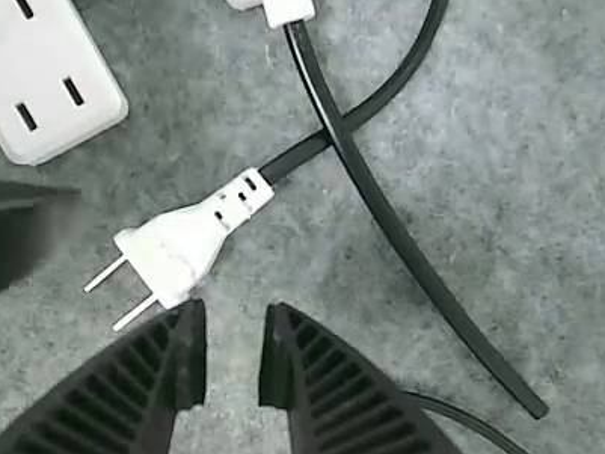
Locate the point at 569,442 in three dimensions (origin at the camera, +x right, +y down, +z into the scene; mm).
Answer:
(77, 62, 202)

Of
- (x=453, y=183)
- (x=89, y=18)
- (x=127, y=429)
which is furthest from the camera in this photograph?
(x=453, y=183)

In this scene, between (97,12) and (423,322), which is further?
(423,322)

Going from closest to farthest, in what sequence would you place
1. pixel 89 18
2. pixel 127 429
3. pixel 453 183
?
1. pixel 127 429
2. pixel 89 18
3. pixel 453 183

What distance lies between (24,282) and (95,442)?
94mm

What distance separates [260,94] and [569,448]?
0.442 ft

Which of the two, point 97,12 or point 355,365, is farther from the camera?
point 97,12

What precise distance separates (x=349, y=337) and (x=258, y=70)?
0.076 meters

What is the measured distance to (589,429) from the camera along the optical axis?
20.3 cm

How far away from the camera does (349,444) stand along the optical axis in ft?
0.310

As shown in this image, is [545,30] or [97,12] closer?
[97,12]

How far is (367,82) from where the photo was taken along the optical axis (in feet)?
0.601

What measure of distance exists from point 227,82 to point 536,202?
0.092m

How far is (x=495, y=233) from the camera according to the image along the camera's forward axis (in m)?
0.193

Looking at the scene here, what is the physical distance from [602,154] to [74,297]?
5.93 inches

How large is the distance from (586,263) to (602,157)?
30 millimetres

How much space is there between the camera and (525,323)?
197 mm

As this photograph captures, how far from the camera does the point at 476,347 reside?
0.636 feet

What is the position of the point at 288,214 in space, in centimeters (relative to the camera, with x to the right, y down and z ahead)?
(-0.4, -0.3, 18.3)

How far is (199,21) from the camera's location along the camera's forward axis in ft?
0.572

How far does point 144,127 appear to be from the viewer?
0.572 ft

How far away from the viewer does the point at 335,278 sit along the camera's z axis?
18.6cm

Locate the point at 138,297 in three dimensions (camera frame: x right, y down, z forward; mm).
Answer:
(-44, 19, 178)
